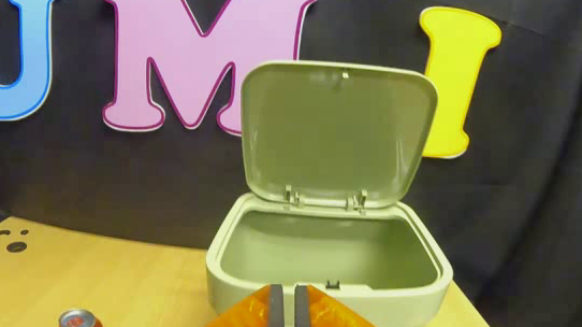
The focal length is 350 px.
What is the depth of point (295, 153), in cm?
34.3
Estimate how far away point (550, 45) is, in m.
0.489
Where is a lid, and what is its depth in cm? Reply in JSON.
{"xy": [334, 114], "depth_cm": 31.4}
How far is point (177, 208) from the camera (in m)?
0.641
